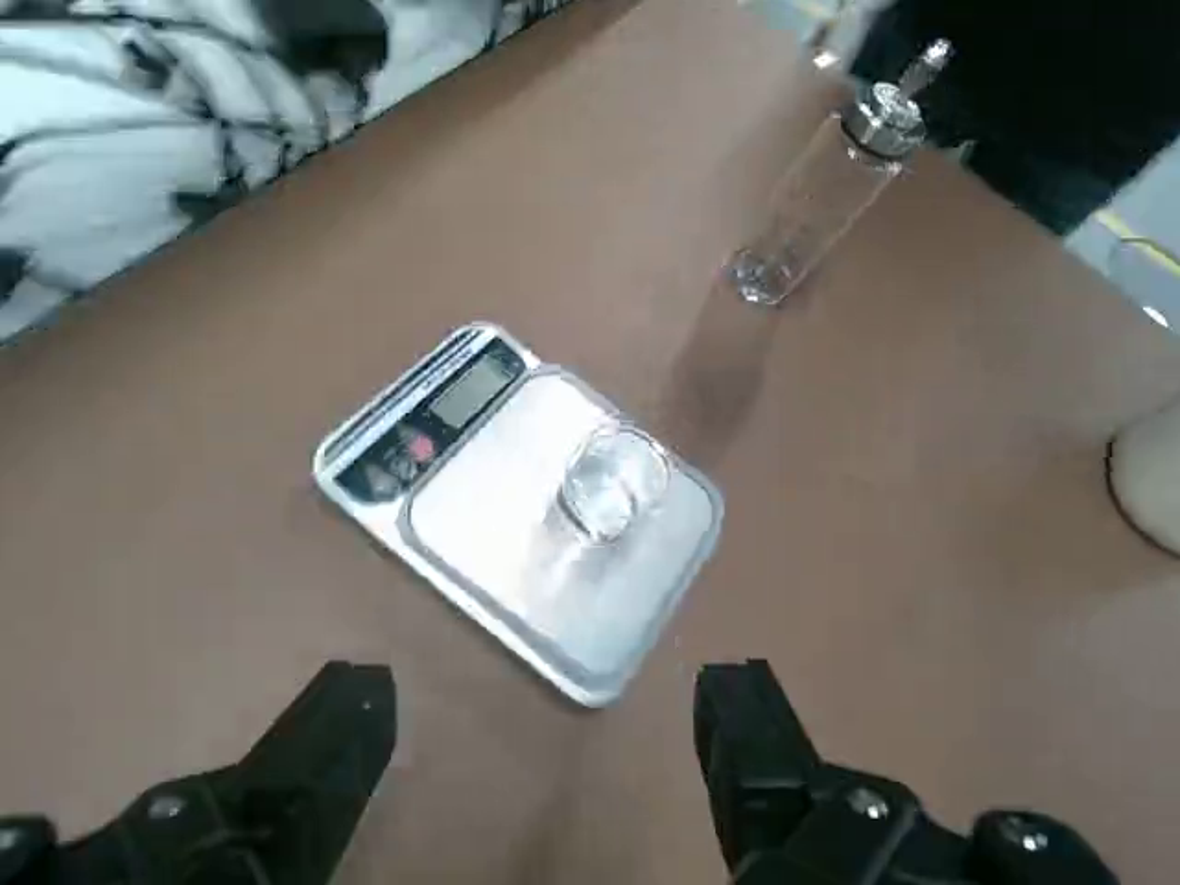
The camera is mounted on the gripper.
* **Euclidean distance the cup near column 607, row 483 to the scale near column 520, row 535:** 62 millimetres.
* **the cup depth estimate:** 414 millimetres.
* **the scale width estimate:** 203 millimetres.
